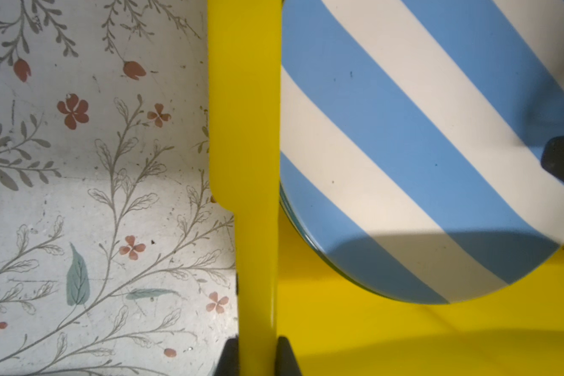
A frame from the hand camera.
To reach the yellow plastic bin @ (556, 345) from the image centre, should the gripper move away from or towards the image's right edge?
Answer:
Towards
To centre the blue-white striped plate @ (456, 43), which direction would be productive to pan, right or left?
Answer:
Right
